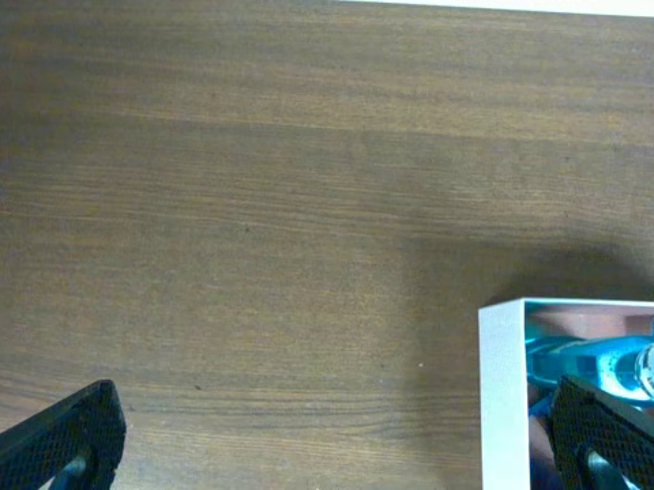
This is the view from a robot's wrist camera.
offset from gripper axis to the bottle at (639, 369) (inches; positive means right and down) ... [+6.3, +3.6]
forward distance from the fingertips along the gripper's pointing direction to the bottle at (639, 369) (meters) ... 0.112
